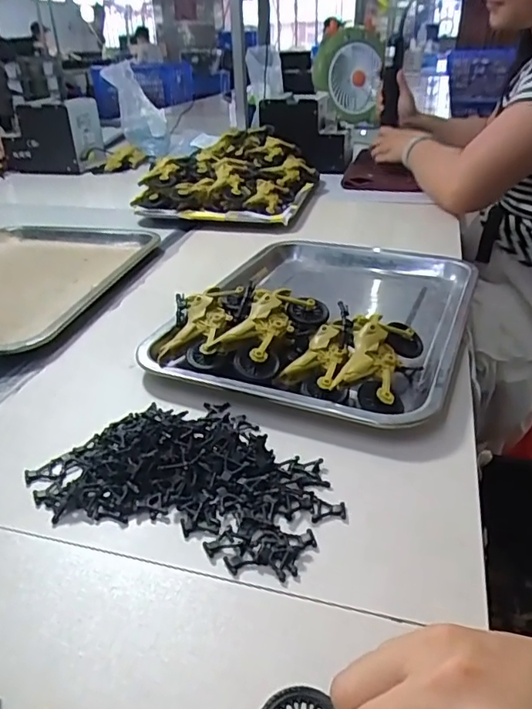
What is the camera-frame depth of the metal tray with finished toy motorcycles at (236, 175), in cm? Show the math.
Edges: (145, 173), (319, 180)
Actual size parallel to the image plane ~ 30.5 cm
Size in the image = sqrt((319 - 145)**2 + (180 - 173)**2) = 174 px
Focal length ~ 540 px
Depth = focal length * actual size / size in the image = 540 * 30.5 / 174 = 94.7 cm
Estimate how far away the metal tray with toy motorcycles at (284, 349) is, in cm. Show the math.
Edges: (178, 296), (456, 362)
Actual size parallel to the image plane ~ 29.2 cm
Size in the image = sqrt((456 - 178)**2 + (362 - 296)**2) = 286 px
Depth = focal length * actual size / size in the image = 540 * 29.2 / 286 = 55.1 cm
